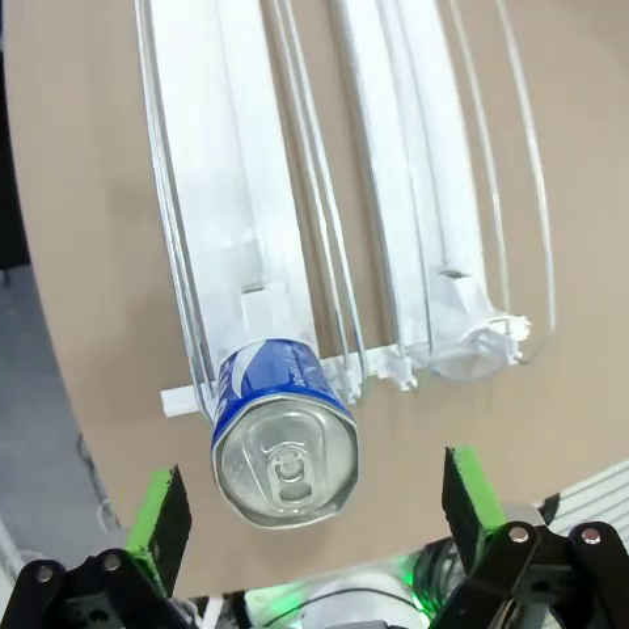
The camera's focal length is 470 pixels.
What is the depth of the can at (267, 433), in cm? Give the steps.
True span ≈ 4.8 cm
Edges: (212, 433), (355, 433)
Apparent span = 355 - 212 = 143 px
Depth = focal length · true span / apparent span = 470 · 4.8 / 143 = 15.8 cm
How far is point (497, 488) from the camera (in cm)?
34.4
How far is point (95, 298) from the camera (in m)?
0.27
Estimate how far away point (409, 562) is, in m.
0.50
